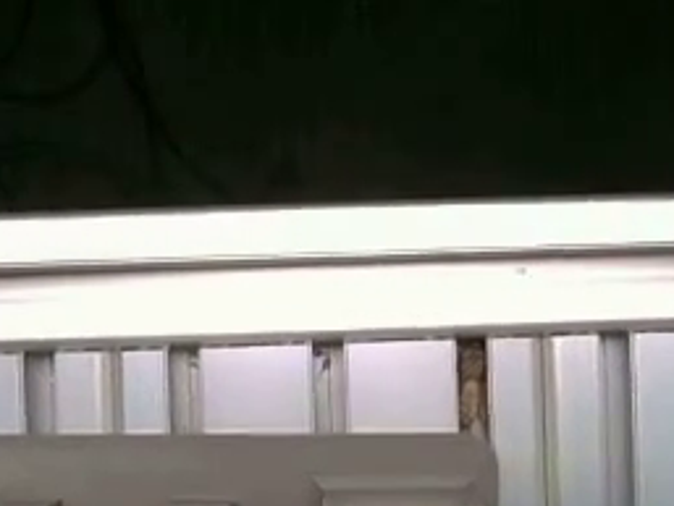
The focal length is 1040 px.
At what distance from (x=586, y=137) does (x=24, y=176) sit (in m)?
0.608

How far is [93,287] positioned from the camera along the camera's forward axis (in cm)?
29.1

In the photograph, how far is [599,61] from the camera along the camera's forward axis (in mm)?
1141

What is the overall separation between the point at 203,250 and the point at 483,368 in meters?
0.085

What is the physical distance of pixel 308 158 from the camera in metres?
1.135

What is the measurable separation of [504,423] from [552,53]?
914 millimetres

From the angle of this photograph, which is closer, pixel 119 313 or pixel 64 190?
pixel 119 313

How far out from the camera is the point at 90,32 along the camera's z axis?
1.149 metres

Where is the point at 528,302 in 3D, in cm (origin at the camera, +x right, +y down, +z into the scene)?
(5.4, 1.4, 29.0)

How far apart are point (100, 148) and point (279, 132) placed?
0.192 meters

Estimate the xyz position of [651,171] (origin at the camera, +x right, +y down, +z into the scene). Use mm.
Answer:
(344, -88, 1131)

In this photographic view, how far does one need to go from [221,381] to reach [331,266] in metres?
0.044

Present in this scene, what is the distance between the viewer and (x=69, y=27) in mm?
1150

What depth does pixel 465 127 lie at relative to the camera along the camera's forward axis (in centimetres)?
113.6

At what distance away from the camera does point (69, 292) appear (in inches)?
11.46

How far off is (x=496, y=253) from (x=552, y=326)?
0.085 feet

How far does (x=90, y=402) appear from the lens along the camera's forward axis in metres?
0.288

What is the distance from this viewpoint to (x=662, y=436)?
0.938 ft

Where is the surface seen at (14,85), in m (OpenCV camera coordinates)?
(-0.346, -0.179, 1.146)
